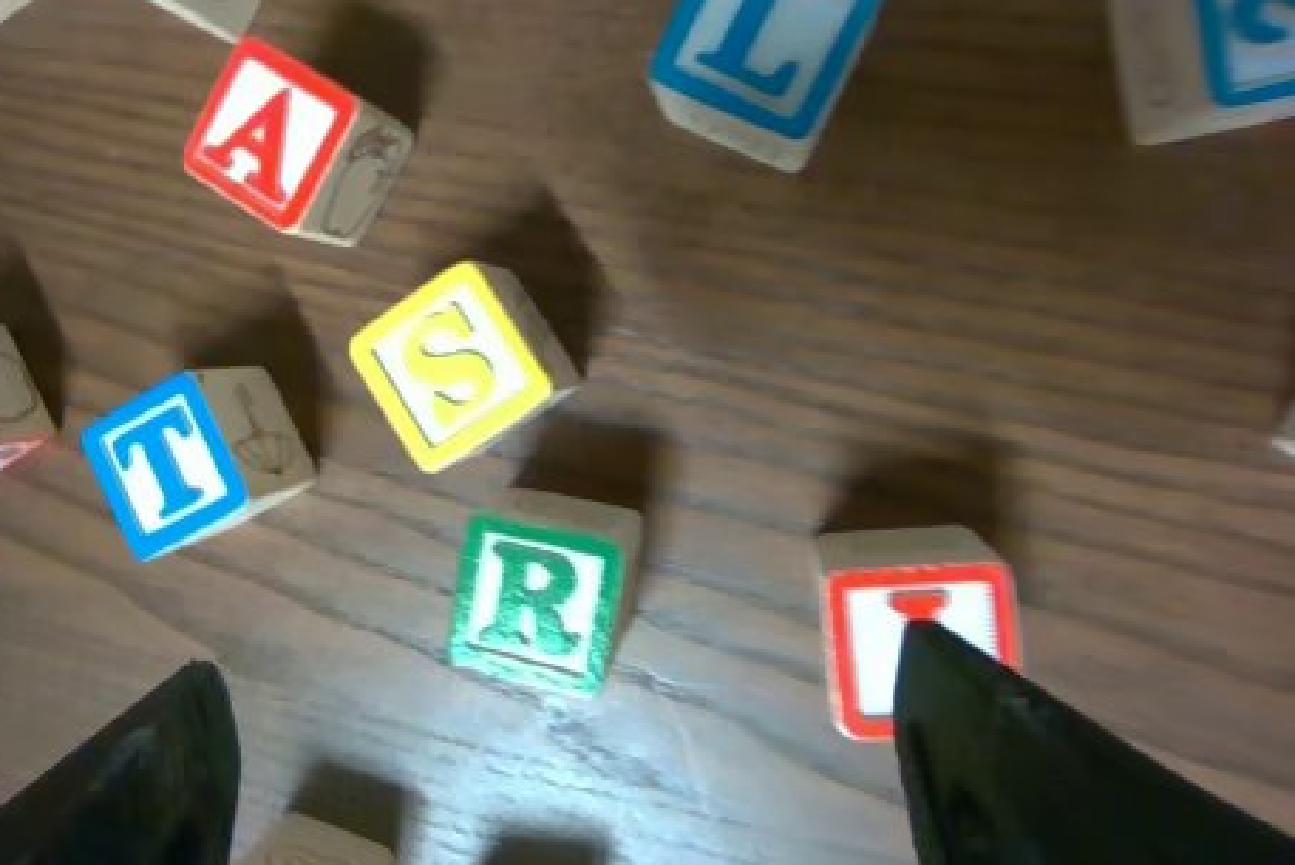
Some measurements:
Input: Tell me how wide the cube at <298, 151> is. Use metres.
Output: 0.038 metres.
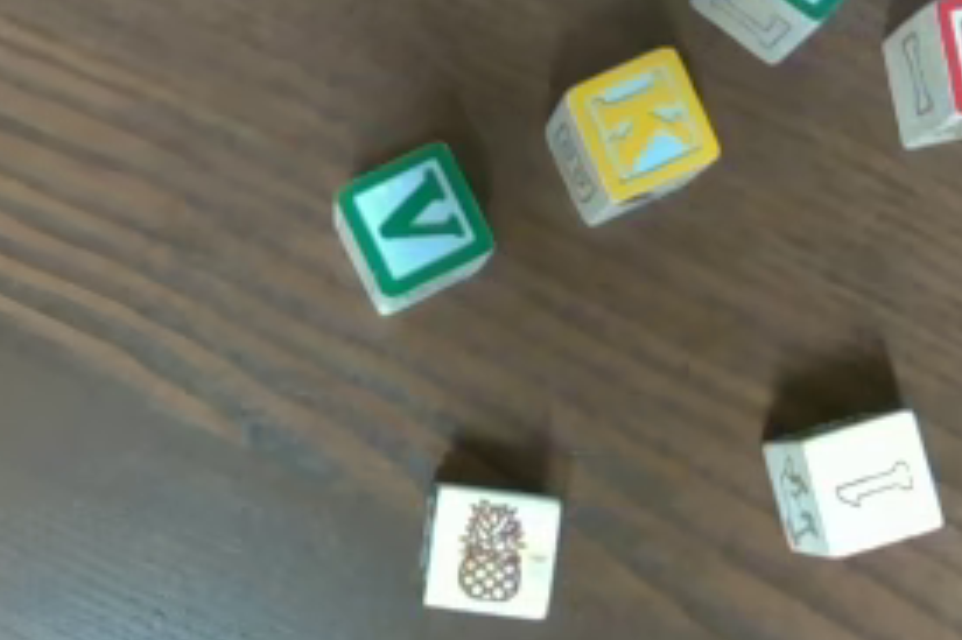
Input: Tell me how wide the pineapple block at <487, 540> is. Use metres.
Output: 0.031 metres.
